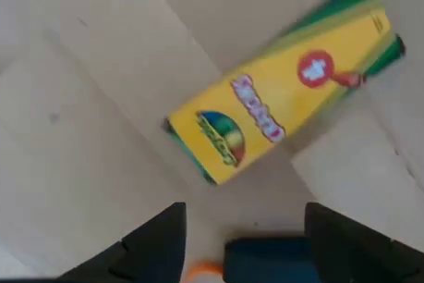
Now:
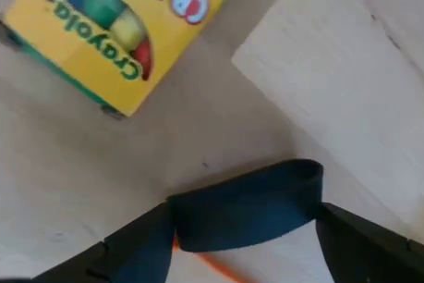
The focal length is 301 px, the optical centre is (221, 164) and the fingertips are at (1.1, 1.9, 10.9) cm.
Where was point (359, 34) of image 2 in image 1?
[384, 162]
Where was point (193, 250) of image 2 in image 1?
out of view
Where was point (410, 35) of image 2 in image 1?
out of view
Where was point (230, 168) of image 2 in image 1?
[273, 231]
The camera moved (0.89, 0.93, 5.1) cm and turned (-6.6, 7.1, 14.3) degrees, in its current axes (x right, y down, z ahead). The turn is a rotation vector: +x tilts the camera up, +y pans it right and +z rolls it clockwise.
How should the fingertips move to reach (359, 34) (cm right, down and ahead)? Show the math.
Same point in image 1: (384, 162)
Lens distortion: small
Corrected for the turn = (384, 162) rotated by (6.6, -7.1, -14.3) degrees = (331, 94)
Parallax in y = 94 - 34 = 60 px
Pixels from centre = 94 - 164 = -70 px
Depth = (focal length * move down - pixels from centre * move ahead) / parallax = (301 * 0.93 - (-70) * 5.1) / 60 = (279.93 - (-357)) / 60 = 636.93 / 60 = 10.6 cm
Right of the camera = (x - centre x) * depth / focal length = (359 - 221) * 10.6 / 301 = 4.9 cm
Down from the camera = (y - centre y) * depth / focal length = (34 - 164) * 10.6 / 301 = -4.6 cm
Offset = (right, down, depth) - fingertips = (4.9, -4.6, 10.6) - (1.1, 1.9, 10.9) = (3.8, -6.5, -0.3) cm
Is that point where the fingertips would close? no
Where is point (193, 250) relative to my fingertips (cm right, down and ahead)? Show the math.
Same point in image 1: out of view, so can't triangulate
Estimated depth: about 10.5 cm
Right of the camera = (x - centre x) * depth / focal length = (193 - 221) * 10.5 / 301 = -1.0 cm
Down from the camera = (y - centre y) * depth / focal length = (250 - 164) * 10.5 / 301 = 3.0 cm
Offset = (right, down, depth) - fingertips = (-1.0, 3.0, 10.5) - (1.1, 1.9, 10.9) = (-2.1, 1.1, -0.4) cm
Is that point where the fingertips would close? maybe
